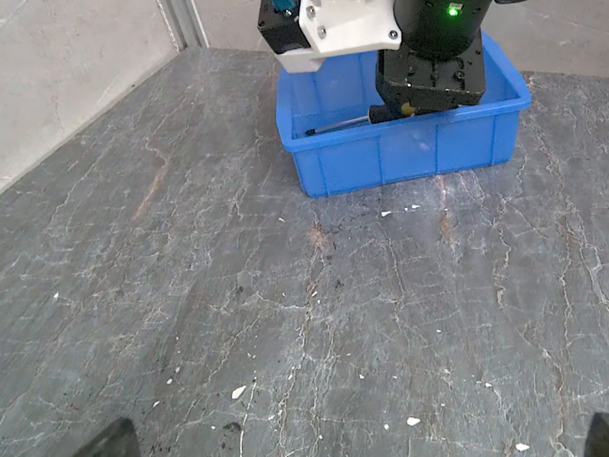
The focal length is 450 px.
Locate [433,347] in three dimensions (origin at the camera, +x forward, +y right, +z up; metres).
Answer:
(0.273, 0.081, -0.068)

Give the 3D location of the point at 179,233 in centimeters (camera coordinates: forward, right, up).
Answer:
(40.0, -10.3, -0.2)

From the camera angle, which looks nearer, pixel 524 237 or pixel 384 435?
pixel 384 435

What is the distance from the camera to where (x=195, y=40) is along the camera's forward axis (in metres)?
0.671

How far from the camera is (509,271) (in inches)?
11.69

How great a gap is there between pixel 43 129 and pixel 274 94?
26.9 centimetres

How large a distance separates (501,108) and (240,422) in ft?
0.900

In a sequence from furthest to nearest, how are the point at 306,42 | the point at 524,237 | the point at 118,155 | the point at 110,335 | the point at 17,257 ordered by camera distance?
the point at 118,155, the point at 17,257, the point at 110,335, the point at 524,237, the point at 306,42

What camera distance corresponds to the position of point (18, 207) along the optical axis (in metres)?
0.485

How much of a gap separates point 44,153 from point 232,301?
0.361 m

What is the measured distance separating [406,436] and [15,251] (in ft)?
1.219

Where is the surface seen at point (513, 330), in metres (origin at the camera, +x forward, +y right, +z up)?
(0.268, 0.131, -0.059)

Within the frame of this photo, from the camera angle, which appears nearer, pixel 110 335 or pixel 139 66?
pixel 110 335

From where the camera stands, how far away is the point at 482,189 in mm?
355

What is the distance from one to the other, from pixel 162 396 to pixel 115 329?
0.072m

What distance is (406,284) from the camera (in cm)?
30.9

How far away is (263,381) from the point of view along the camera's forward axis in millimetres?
286

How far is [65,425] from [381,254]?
22.4cm

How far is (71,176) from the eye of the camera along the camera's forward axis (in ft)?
1.657

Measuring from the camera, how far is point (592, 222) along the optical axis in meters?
0.307

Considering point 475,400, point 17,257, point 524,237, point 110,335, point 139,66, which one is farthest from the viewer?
point 139,66

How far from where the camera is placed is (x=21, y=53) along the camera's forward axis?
0.532 m
